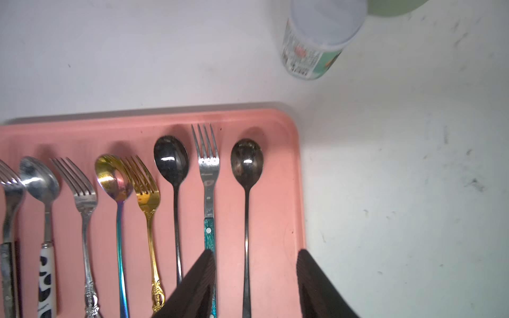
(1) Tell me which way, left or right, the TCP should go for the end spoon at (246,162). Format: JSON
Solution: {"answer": "left"}
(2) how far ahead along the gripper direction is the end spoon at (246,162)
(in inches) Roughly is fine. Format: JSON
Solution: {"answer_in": 4}
